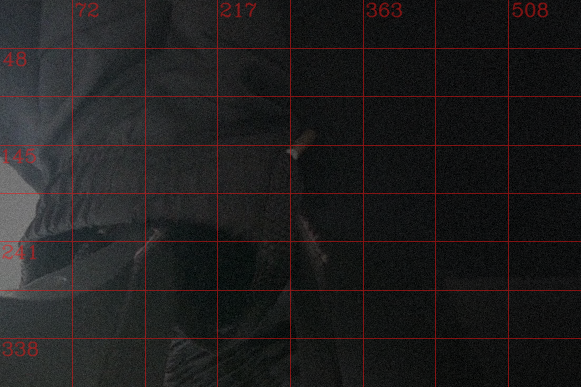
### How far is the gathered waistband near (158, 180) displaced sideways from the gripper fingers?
Left by 2 cm

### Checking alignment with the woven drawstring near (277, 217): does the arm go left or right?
Right

